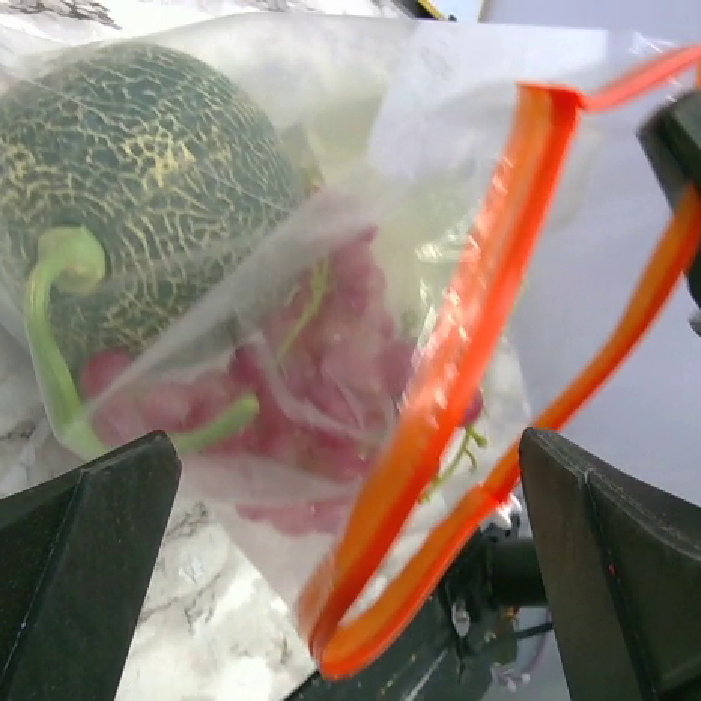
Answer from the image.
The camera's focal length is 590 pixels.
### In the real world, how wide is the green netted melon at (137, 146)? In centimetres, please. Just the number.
11

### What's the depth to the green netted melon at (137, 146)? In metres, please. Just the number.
0.19

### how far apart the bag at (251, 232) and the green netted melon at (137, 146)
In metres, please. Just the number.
0.04

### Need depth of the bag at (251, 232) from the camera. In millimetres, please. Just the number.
197

